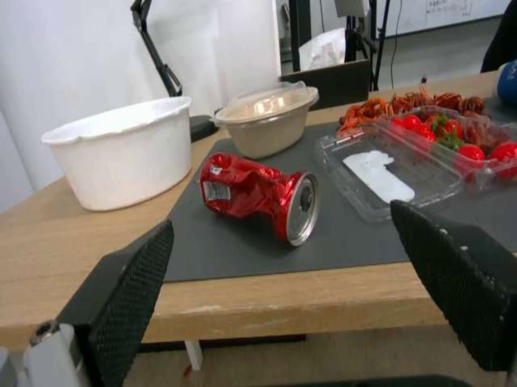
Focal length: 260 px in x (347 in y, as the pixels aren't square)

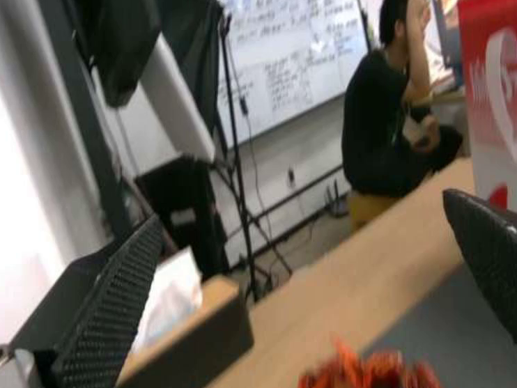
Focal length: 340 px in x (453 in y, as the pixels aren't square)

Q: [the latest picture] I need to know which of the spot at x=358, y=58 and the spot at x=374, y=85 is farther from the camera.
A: spot at x=358, y=58
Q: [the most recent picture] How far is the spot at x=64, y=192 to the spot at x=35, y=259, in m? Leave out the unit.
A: 0.169
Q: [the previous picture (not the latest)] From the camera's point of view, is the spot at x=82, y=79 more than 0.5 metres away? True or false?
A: true
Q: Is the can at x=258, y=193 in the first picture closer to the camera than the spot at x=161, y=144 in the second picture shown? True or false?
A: true
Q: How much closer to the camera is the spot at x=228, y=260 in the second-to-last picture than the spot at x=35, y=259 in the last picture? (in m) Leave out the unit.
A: 0.249
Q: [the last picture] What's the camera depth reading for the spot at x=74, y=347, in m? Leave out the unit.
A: 0.072
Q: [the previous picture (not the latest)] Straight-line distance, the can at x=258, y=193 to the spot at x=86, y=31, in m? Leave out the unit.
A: 0.795
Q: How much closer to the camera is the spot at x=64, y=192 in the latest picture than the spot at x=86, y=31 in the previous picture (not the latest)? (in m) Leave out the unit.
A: 0.121
